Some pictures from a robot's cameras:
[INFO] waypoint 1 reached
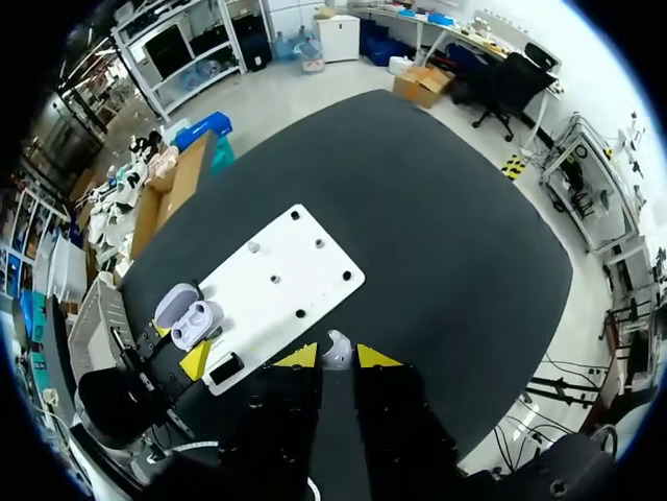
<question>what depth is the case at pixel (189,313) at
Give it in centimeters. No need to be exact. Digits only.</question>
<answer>14</answer>
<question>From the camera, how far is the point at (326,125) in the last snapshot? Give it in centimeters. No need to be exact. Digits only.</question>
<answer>40</answer>
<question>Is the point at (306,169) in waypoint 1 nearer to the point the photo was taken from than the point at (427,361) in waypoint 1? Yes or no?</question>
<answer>no</answer>
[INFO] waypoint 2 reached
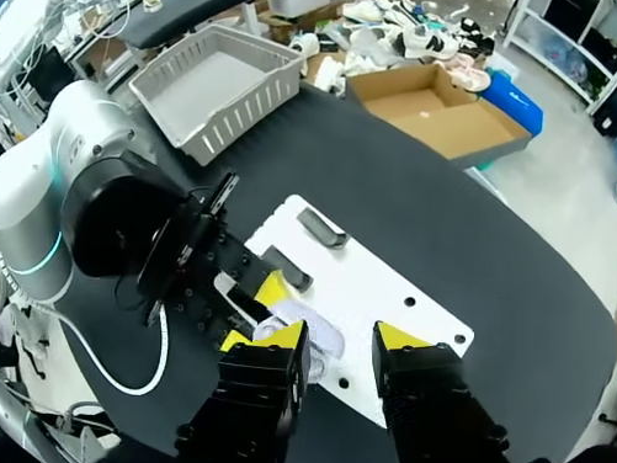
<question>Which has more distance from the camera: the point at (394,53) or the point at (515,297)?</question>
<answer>point at (394,53)</answer>
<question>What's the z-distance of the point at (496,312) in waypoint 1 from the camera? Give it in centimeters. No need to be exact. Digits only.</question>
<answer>28</answer>
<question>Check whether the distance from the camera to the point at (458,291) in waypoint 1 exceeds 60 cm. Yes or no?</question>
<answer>no</answer>
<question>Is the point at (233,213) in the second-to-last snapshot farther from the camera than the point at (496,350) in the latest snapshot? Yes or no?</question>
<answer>yes</answer>
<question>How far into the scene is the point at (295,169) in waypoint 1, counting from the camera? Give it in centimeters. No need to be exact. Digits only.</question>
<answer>37</answer>
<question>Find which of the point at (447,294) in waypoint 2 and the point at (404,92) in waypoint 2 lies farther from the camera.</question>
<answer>point at (404,92) in waypoint 2</answer>
